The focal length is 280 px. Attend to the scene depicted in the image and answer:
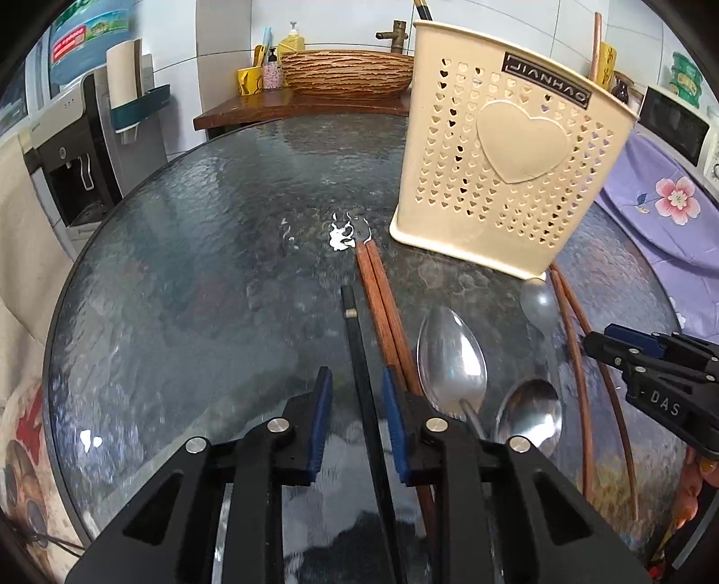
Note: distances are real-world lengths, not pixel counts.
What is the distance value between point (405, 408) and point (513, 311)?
0.414 feet

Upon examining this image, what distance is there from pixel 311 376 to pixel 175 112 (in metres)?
0.88

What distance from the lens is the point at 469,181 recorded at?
0.15 metres

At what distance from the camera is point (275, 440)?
7.1cm

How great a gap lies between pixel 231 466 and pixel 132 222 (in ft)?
0.95

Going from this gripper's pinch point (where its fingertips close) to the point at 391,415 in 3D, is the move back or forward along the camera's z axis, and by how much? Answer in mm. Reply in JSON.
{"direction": "back", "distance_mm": 38}

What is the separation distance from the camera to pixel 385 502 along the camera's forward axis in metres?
0.10

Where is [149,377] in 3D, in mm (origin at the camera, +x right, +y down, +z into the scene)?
(-121, 43, 121)

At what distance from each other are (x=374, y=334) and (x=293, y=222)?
0.12 meters

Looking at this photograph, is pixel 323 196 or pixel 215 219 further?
pixel 323 196

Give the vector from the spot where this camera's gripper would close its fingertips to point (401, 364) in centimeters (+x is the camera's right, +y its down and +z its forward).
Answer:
(2.2, -0.3, 0.5)

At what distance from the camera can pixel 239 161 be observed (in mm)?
296

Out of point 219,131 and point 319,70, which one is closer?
point 319,70

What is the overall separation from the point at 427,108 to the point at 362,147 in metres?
0.24

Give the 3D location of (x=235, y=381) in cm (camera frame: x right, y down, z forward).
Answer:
(-6.4, 4.1, 12.8)

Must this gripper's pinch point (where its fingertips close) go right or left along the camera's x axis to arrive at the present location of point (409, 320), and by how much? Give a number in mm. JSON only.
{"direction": "right", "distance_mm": 30}

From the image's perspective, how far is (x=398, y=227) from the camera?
0.20m

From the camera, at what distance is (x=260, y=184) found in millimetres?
254

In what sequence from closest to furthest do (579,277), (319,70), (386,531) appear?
1. (386,531)
2. (579,277)
3. (319,70)

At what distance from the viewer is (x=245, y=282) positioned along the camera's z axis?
17.0 cm

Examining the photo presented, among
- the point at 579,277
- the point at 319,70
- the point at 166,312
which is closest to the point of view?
the point at 166,312

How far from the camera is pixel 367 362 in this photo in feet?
0.47

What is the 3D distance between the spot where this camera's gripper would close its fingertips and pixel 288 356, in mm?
39

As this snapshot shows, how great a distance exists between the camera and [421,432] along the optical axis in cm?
7.6

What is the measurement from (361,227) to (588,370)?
20.8 centimetres

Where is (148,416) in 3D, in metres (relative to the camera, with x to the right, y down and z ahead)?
(-0.114, 0.062, 0.107)

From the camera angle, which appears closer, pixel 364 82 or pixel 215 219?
pixel 215 219
